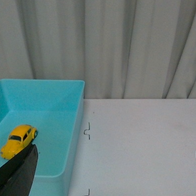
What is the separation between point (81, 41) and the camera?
522 mm

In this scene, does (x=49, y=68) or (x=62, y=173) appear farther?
(x=49, y=68)

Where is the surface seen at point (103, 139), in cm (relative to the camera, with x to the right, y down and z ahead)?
(1.5, 10.3, 48.9)

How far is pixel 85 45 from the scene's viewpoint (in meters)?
0.520

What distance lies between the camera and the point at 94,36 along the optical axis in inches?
19.91

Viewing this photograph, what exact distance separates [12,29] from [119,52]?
0.272m

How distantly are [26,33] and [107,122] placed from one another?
0.317 meters

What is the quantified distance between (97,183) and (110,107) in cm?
28.6

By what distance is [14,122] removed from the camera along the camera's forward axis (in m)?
0.541

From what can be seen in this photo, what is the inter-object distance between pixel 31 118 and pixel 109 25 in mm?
326

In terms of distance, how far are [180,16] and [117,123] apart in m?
0.321

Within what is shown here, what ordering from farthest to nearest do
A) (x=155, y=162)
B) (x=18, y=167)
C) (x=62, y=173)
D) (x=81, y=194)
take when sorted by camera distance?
(x=155, y=162) > (x=81, y=194) > (x=62, y=173) > (x=18, y=167)

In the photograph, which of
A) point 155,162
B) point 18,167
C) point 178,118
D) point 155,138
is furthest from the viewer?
point 178,118

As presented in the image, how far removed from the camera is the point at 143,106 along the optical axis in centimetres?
63.9

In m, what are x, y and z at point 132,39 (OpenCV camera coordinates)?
(0.087, -0.147, 0.503)

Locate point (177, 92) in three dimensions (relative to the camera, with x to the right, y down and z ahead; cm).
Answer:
(24.3, -1.8, 61.1)

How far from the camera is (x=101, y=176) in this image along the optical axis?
0.393 metres

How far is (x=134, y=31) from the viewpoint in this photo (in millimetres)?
493

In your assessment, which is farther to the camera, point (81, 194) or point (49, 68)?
point (49, 68)

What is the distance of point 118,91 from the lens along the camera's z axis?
59.6cm

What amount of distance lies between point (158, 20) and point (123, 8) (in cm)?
9.4

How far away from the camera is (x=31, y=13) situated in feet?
1.595

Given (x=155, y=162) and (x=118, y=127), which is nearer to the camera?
(x=155, y=162)
